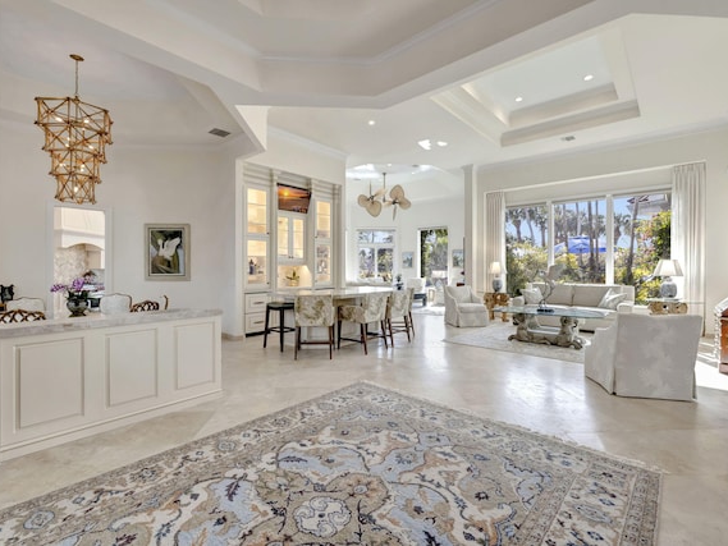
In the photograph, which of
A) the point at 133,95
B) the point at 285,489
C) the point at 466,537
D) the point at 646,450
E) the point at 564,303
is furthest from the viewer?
the point at 564,303

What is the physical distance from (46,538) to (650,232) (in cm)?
917

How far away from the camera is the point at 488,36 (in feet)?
9.64

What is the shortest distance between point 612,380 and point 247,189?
588 centimetres

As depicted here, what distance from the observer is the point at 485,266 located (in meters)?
9.10

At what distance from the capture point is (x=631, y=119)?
609 centimetres

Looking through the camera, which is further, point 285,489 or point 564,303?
point 564,303

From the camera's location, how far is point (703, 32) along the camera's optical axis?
3828 mm

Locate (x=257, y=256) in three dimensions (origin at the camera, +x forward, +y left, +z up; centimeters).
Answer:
(692, 190, 30)

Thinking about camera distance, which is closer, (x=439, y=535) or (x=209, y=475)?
(x=439, y=535)

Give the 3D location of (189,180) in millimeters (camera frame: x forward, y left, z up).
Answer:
(6735, 3020, 1601)

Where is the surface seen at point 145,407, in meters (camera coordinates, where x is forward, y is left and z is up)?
(3.18, 1.79, -1.10)

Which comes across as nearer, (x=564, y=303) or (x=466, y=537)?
(x=466, y=537)

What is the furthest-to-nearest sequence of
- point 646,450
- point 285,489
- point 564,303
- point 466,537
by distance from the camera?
point 564,303 > point 646,450 > point 285,489 > point 466,537

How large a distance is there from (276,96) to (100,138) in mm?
2008

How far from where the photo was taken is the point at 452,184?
11740 millimetres

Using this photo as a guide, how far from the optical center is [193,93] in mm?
4870

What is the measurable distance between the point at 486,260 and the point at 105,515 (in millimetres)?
8450

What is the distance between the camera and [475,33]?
302cm

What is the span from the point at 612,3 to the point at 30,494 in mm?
4507

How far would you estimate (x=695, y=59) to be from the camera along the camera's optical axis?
432 centimetres

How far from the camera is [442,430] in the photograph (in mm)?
2847

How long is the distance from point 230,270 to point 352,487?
5.04 metres
